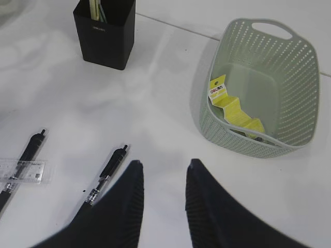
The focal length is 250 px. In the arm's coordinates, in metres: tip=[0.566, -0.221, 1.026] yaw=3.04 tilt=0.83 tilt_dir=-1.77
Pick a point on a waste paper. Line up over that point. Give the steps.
Waste paper: pixel (235, 106)
Going straight down, the gripper lands at: (141, 202)
Gap right in the picture ~ 0.153 m
Gap up in the picture ~ 0.153 m
Picture right, in the arm's axes = (cos(yaw), sin(yaw)) = (cos(3.04), sin(3.04)) = (-0.995, 0.101)
Picture up, in the arm's axes = (-sin(yaw), cos(yaw)) = (-0.101, -0.995)
Move = gap right * picture right + gap up * picture up = 0.153 * (-0.995, 0.101) + 0.153 * (-0.101, -0.995) = (-0.168, -0.137) m
Goal = tip + move = (0.566, -0.221) + (-0.168, -0.137) = (0.398, -0.358) m
Length of the move = sqrt((-0.168)**2 + (-0.137)**2) = 0.217 m
Lined up to begin with (within 0.02 m)? 0.217 >= 0.02, so no
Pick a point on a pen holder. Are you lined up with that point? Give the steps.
Pen holder: pixel (106, 36)
Going straight down, the gripper lands at: (141, 202)
Gap right in the picture ~ -0.061 m
Gap up in the picture ~ 0.233 m
Picture right, in the arm's axes = (cos(yaw), sin(yaw)) = (cos(3.04), sin(3.04)) = (-0.995, 0.101)
Picture up, in the arm's axes = (-sin(yaw), cos(yaw)) = (-0.101, -0.995)
Move = gap right * picture right + gap up * picture up = -0.061 * (-0.995, 0.101) + 0.233 * (-0.101, -0.995) = (0.037, -0.238) m
Goal = tip + move = (0.566, -0.221) + (0.037, -0.238) = (0.603, -0.459) m
Length of the move = sqrt(0.037**2 + (-0.238)**2) = 0.241 m
Lined up (within 0.02 m)? 0.241 >= 0.02, so no
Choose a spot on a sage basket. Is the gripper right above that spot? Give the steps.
Sage basket: pixel (304, 77)
Going straight down, the gripper lands at: (141, 202)
Gap right in the picture ~ 0.256 m
Gap up in the picture ~ 0.188 m
Picture right, in the arm's axes = (cos(yaw), sin(yaw)) = (cos(3.04), sin(3.04)) = (-0.995, 0.101)
Picture up, in the arm's axes = (-sin(yaw), cos(yaw)) = (-0.101, -0.995)
Move = gap right * picture right + gap up * picture up = 0.256 * (-0.995, 0.101) + 0.188 * (-0.101, -0.995) = (-0.274, -0.161) m
Goal = tip + move = (0.566, -0.221) + (-0.274, -0.161) = (0.292, -0.382) m
Length of the move = sqrt((-0.274)**2 + (-0.161)**2) = 0.318 m
Lined up (within 0.02 m)? 0.318 >= 0.02, so no
